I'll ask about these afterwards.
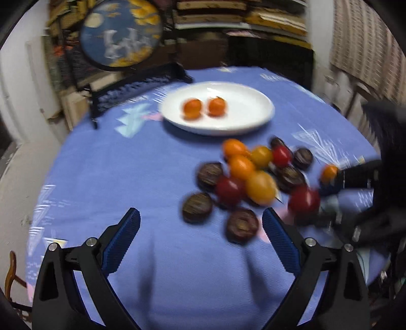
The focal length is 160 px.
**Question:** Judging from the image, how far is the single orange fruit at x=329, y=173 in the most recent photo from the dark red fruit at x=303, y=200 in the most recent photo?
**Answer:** 4.2 inches.

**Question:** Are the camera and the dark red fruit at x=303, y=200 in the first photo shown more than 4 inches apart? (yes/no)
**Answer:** Yes.

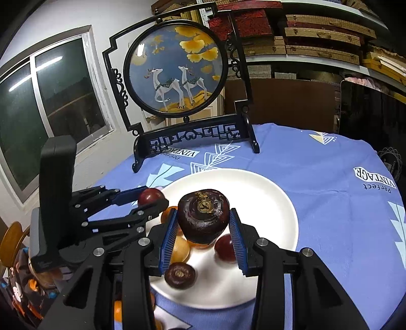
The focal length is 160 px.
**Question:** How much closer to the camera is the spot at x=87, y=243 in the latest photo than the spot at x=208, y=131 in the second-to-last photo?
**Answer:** 6.6 inches.

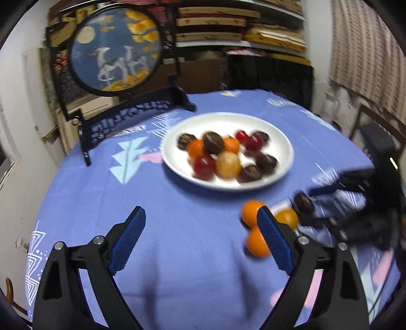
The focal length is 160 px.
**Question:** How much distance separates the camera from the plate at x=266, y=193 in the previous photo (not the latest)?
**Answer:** 10.2 inches.

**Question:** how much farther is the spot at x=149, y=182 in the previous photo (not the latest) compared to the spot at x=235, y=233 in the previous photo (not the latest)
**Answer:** 11.9 inches.

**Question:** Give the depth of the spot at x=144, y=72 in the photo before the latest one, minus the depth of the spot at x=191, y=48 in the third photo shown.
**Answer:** -25.1 inches.

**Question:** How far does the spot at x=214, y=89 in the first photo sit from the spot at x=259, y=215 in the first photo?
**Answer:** 14.6 inches.

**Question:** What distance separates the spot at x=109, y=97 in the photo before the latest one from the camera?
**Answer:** 41.3 inches.

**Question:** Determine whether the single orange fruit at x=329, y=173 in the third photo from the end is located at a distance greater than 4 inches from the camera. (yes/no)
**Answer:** Yes.

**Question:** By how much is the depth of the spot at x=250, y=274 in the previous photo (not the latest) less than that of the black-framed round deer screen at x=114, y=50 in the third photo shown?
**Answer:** 8.9 inches.

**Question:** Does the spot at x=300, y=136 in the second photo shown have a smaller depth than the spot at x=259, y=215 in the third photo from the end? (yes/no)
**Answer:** No.

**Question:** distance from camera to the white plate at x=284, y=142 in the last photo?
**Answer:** 11.2 inches.

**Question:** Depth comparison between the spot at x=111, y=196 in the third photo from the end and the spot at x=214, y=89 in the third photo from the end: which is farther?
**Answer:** The spot at x=214, y=89 in the third photo from the end.

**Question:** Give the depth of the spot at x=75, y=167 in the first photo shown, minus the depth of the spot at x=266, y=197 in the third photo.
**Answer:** 1.5 inches.

